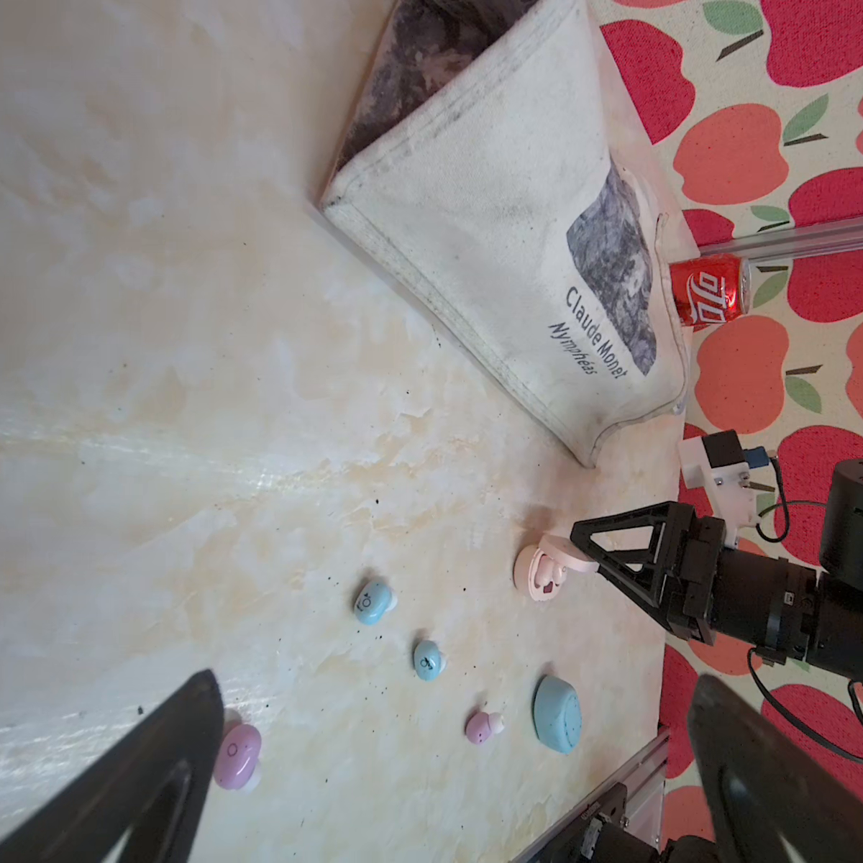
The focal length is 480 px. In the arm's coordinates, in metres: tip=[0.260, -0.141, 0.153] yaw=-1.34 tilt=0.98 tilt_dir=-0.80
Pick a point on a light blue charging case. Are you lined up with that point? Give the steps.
Light blue charging case: at (557, 717)
Spot straight below the gripper: (161, 558)
Error right in the picture ≈ 0.281 m
Error up in the picture ≈ -0.182 m
Picture right, in the arm's axes = (cos(yaw), sin(yaw)) = (cos(-1.34), sin(-1.34)) = (0.229, -0.973)
Picture up, in the arm's axes = (-sin(yaw), cos(yaw)) = (0.973, 0.229)
Move = error right × picture right + error up × picture up = 0.281 × (0.229, -0.973) + (-0.182) × (0.973, 0.229) = (-0.113, -0.315) m
Goal = tip + move = (0.260, -0.141) + (-0.113, -0.315) = (0.147, -0.456) m
Length of the move = √((-0.113)² + (-0.315)²) = 0.335 m
Lined up (within 0.02 m)? 0.335 ≥ 0.02, so no
